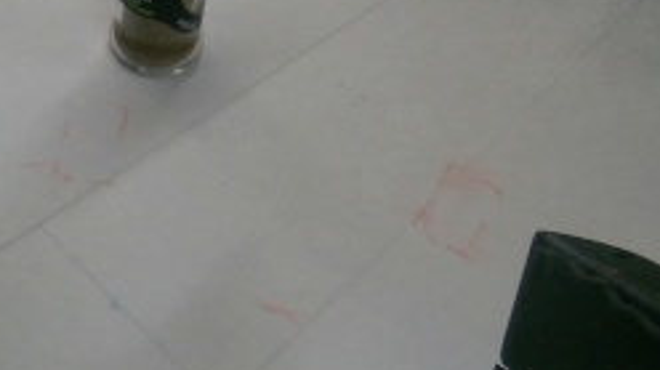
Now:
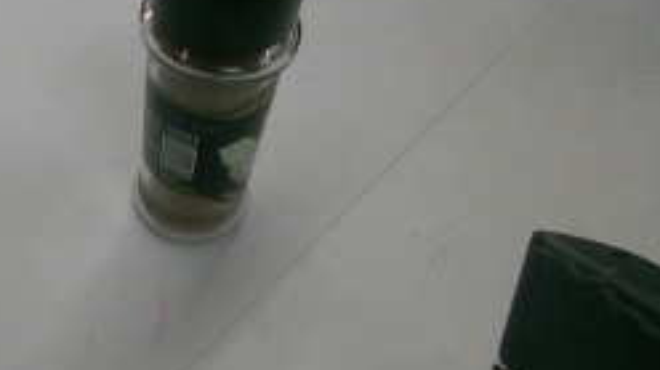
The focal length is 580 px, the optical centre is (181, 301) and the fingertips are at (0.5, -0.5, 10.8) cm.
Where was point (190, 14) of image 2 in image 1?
out of view
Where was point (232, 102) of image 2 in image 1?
out of view
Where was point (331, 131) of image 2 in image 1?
[281, 8]
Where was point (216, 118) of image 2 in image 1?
out of view
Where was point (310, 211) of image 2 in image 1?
[255, 62]
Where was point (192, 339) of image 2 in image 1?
[147, 139]
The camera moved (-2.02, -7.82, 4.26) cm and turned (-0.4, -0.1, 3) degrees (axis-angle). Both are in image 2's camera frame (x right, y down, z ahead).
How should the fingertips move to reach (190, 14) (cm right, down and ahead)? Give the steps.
In image 1: out of view, so can't triangulate
Depth by eye ~ 13.6 cm
Right of the camera = (x - centre x) * depth / focal length = (190 - 181) * 13.6 / 580 = 0.2 cm
Down from the camera = (y - centre y) * depth / focal length = (14 - 301) * 13.6 / 580 = -6.7 cm
Offset = (right, down, depth) - fingertips = (0.2, -6.7, 13.6) - (0.5, -0.5, 10.8) = (-0.3, -6.2, 2.8) cm
If I closed now, would that point be between the fingertips? no
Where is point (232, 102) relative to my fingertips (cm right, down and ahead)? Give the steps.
In image 1: out of view, so can't triangulate
Depth by eye ~ 15.4 cm
Right of the camera = (x - centre x) * depth / focal length = (232 - 181) * 15.4 / 580 = 1.4 cm
Down from the camera = (y - centre y) * depth / focal length = (102 - 301) * 15.4 / 580 = -5.3 cm
Offset = (right, down, depth) - fingertips = (1.4, -5.3, 15.4) - (0.5, -0.5, 10.8) = (0.9, -4.8, 4.6) cm
If I closed now, would that point be between the fingertips? no
